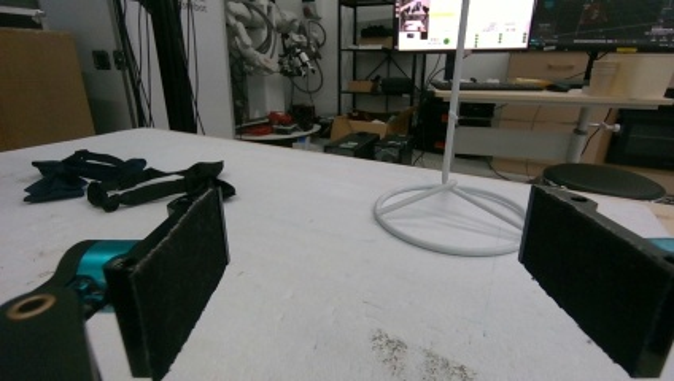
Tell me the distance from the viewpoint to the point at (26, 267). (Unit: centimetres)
Looks like 23.2 cm.
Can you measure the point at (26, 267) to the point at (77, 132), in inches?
Straight line: 74.7 in.
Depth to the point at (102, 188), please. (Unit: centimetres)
It's roughly 34.5 cm from the lens.
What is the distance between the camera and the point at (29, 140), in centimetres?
158.6 cm or so.
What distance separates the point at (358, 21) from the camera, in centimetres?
Roughly 323.0 cm.
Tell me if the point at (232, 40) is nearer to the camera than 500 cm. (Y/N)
Y
